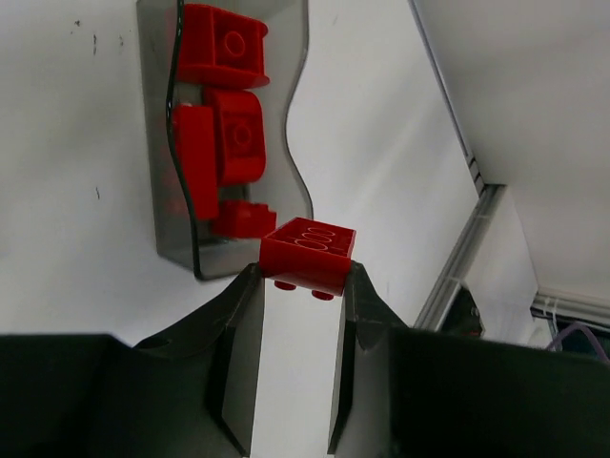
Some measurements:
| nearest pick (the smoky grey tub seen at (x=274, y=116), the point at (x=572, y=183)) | The smoky grey tub seen at (x=274, y=116) |
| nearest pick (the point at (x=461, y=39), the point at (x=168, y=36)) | The point at (x=168, y=36) |
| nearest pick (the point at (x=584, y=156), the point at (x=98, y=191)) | The point at (x=98, y=191) |
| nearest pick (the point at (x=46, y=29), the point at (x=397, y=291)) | The point at (x=46, y=29) |
